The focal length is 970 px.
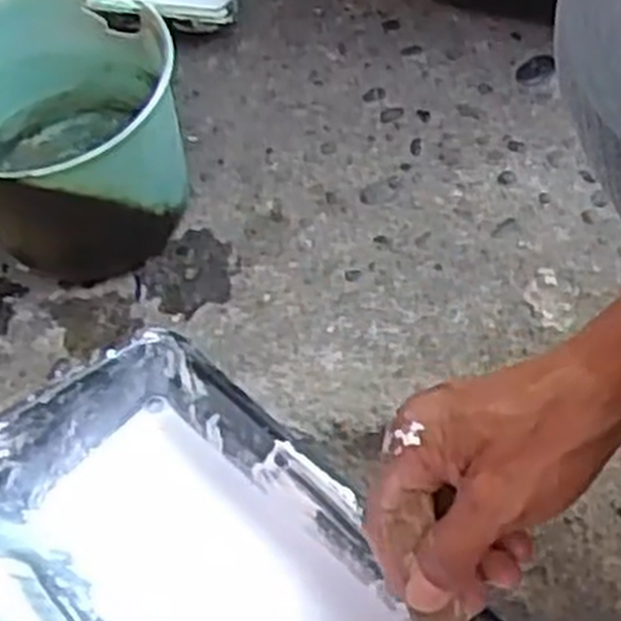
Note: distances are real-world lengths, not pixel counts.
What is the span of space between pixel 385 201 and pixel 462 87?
10.8cm

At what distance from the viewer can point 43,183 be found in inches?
19.59

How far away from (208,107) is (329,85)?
0.278ft

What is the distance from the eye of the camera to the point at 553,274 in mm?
568

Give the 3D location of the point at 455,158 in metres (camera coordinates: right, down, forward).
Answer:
(0.094, -0.099, 0.622)

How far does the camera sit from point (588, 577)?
1.565ft

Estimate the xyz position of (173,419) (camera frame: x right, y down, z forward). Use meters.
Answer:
(-0.069, 0.055, 0.512)

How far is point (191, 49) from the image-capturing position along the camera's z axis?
2.280 ft

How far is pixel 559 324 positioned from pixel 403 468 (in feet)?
0.748

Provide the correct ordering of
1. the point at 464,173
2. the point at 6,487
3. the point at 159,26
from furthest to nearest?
the point at 464,173
the point at 159,26
the point at 6,487

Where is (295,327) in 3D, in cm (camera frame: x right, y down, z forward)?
(-0.8, 0.9, 56.9)

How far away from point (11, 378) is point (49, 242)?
0.269 feet

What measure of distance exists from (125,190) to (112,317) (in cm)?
8.8

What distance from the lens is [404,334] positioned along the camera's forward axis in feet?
1.835

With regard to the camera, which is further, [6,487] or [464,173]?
[464,173]

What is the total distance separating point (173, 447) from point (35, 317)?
141 mm

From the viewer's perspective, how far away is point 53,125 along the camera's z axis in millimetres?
626

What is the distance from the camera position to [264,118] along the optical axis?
2.163 ft

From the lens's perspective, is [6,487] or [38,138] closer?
[6,487]

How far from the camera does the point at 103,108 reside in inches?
24.62

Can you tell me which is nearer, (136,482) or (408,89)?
(136,482)

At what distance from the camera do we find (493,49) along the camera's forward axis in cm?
67.3

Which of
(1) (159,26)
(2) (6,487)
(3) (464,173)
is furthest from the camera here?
(3) (464,173)
